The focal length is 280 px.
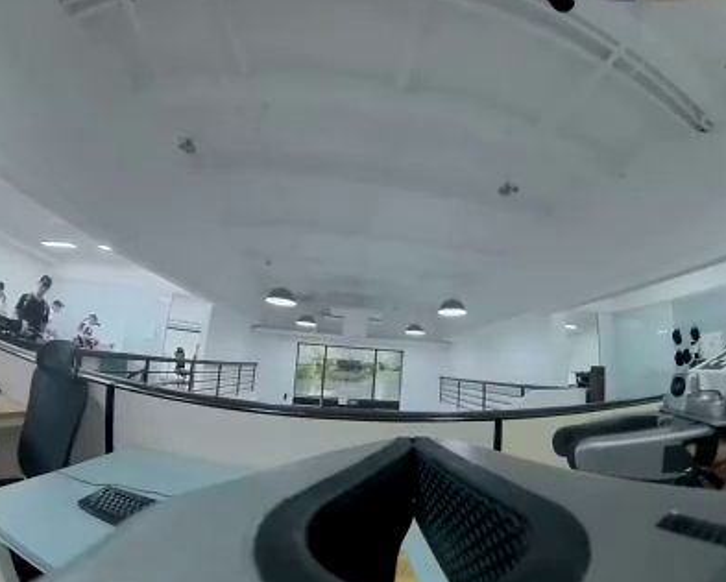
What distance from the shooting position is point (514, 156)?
9.157 ft

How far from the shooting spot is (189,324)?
219.72 inches

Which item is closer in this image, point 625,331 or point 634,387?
point 634,387

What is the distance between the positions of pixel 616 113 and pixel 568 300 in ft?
8.169

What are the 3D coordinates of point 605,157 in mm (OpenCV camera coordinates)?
(2812, -1650, 2368)

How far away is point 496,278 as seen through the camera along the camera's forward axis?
5.243 meters

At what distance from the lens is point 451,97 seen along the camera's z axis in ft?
7.522

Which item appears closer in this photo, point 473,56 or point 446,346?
point 473,56

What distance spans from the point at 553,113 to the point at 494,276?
365.7cm

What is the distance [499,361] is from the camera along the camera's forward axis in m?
5.343

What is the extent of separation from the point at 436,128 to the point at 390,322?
5.740 metres

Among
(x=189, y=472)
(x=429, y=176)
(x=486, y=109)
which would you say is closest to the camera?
(x=189, y=472)

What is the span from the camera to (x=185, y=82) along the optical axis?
221.9 centimetres

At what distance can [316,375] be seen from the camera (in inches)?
290.59

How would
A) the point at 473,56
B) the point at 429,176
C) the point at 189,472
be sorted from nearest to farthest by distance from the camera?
the point at 189,472
the point at 473,56
the point at 429,176

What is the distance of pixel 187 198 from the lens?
12.286 ft

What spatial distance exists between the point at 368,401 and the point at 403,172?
601.4cm

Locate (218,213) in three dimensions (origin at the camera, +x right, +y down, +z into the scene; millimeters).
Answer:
(-2449, -1303, 4453)

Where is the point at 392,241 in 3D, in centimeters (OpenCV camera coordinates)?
(52.4, -91.2, 496.0)

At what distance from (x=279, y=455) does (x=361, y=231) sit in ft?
13.597

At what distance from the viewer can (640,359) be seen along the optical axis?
3.266 meters

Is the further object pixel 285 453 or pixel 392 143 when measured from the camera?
pixel 392 143

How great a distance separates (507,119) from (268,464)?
341.4 centimetres
